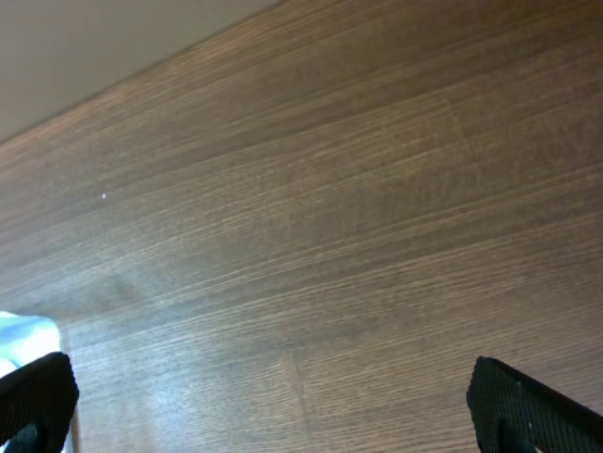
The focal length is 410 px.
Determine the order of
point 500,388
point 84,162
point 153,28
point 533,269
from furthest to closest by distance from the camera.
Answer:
point 84,162 → point 153,28 → point 533,269 → point 500,388

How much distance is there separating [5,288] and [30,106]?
17.8cm

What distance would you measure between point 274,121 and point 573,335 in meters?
0.262

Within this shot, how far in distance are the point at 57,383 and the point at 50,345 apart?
32.0 centimetres

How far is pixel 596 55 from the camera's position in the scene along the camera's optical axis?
302 millimetres

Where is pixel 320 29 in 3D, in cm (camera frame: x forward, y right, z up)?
(35.2, 1.6, 17.0)

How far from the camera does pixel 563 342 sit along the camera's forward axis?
0.271 metres

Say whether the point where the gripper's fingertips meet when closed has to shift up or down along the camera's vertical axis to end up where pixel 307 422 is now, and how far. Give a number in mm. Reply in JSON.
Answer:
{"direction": "down", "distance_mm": 105}

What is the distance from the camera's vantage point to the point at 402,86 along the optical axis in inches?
12.87

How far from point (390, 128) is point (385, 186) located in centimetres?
4.7

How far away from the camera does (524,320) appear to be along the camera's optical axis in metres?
0.278

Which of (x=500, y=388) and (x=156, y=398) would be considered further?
(x=156, y=398)

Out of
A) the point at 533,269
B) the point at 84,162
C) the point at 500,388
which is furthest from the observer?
the point at 84,162

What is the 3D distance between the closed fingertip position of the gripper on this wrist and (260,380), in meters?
0.226

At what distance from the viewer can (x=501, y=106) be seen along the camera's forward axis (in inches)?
12.14

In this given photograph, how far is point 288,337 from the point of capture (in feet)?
1.004

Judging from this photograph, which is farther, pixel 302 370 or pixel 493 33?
pixel 493 33

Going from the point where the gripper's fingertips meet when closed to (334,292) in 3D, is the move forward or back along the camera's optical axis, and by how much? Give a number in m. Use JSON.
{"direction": "forward", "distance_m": 0.211}

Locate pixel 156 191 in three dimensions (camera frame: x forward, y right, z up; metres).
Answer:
(0.354, -0.129, 0.031)

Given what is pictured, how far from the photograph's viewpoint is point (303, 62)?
349 millimetres

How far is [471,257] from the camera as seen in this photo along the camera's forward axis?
0.958ft

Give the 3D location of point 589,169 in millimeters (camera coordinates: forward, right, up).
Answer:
(288, 194, 39)

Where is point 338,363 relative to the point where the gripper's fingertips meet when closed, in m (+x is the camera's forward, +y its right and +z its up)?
(0.201, 0.033, -0.063)

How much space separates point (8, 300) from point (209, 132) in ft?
0.819

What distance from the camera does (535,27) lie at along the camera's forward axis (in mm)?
315

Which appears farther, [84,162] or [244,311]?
[84,162]

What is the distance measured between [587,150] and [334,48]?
0.201m
